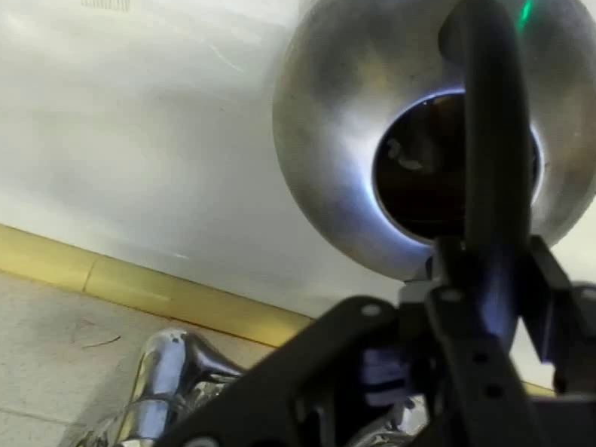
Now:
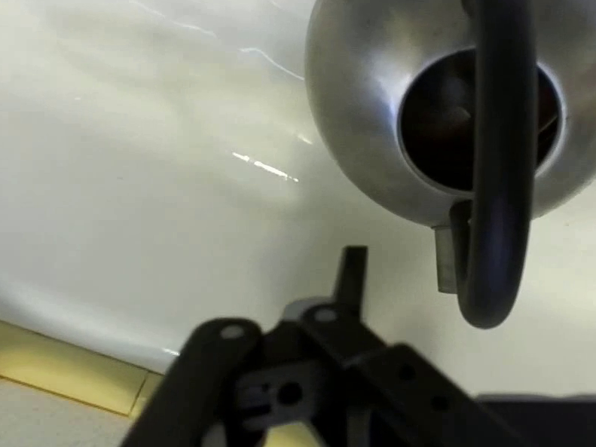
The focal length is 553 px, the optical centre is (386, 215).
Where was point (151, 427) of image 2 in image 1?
on the gripper
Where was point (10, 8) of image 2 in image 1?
[160, 49]
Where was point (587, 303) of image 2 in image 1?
out of view
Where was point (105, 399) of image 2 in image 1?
hidden
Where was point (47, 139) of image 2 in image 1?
[174, 154]
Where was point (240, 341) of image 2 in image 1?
on the gripper
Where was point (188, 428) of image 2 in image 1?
on the gripper
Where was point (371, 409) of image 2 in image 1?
on the gripper
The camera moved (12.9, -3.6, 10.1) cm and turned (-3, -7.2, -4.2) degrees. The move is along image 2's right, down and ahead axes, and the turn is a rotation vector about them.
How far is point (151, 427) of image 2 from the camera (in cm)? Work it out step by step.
In image 1: it moves with the camera, so can't triangulate
Estimated depth ≈ 8.6 cm
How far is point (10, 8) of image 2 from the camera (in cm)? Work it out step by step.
In image 1: (160, 49)
Lens distortion: small
With the camera's turn undone = (160, 49) rotated by (3, 7.2, 4.2) degrees = (248, 11)
Parallax in x = 248 - 10 = 238 px
Pixels from centre = 248 - 386 = -138 px
Depth = (focal length · move right - pixels from centre · move ahead) / parallax = (553 · 12.9 - (-138) · 10.1) / 238 = (7133.7 - (-1393.8)) / 238 = 8527.5 / 238 = 35.8 cm
